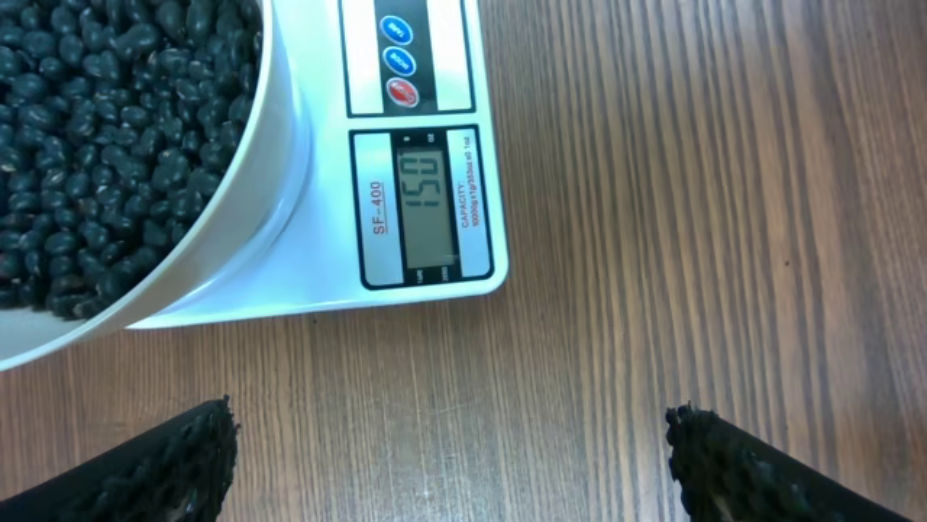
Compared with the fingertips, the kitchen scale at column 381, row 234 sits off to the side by 3 centimetres to the left.
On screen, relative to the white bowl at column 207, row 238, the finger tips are lower.
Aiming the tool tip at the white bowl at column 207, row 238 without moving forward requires 7 centimetres to the left and 2 centimetres up.
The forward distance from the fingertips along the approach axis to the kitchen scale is 11 centimetres.
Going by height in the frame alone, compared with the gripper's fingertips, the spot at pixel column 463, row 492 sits lower.
